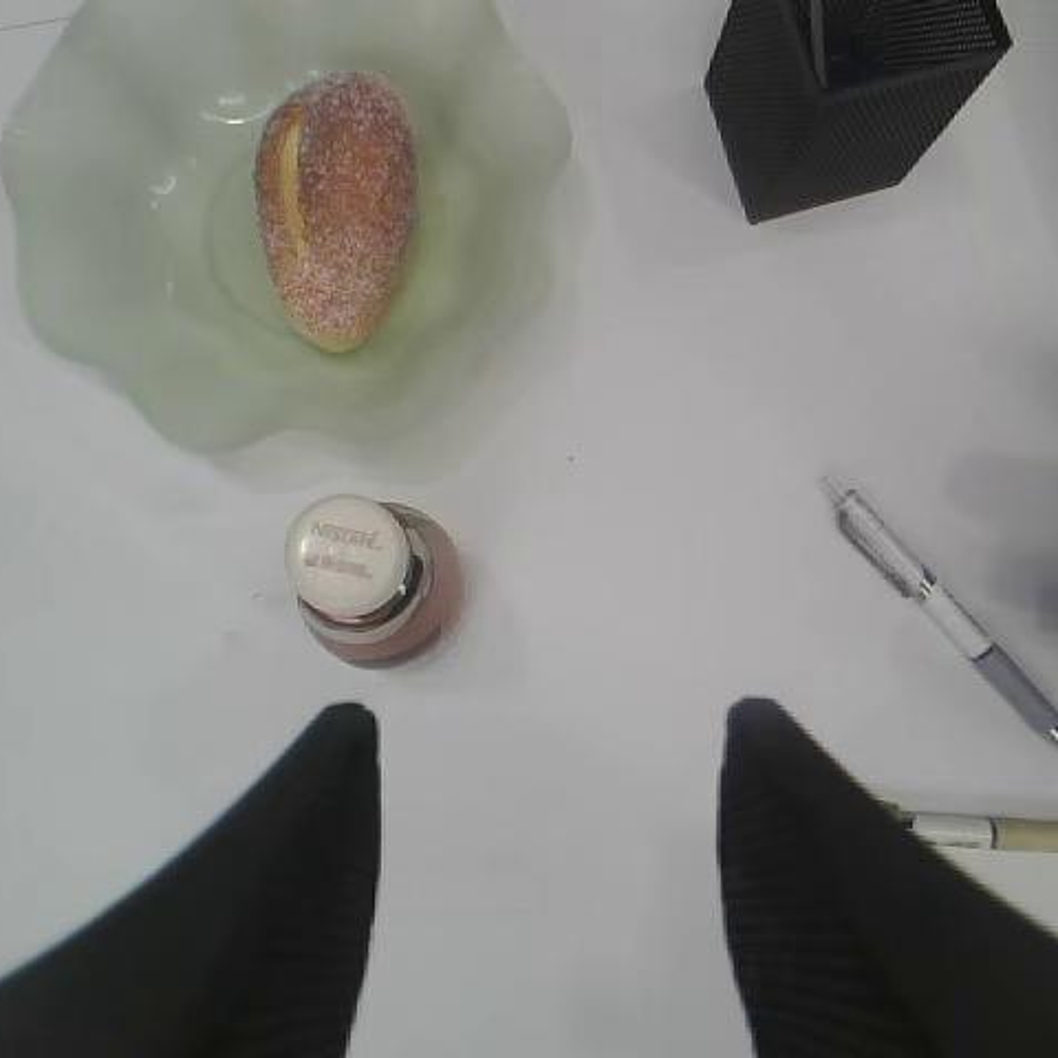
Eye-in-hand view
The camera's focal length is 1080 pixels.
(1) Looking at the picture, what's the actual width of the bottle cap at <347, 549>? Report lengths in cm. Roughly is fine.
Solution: 3
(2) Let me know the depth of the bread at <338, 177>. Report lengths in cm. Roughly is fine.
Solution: 41
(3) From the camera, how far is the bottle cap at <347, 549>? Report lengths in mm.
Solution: 287
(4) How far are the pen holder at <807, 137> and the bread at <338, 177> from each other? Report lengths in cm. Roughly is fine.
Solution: 18
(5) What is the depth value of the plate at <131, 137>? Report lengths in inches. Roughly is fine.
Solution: 18
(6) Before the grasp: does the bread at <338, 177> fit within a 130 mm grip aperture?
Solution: yep
